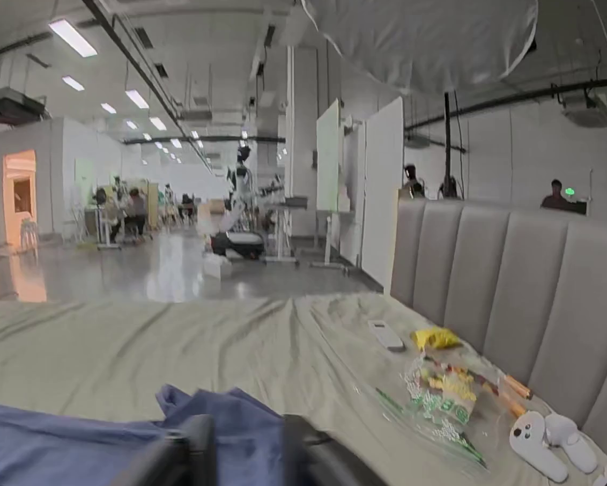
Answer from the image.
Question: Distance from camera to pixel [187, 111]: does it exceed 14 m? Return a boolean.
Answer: false

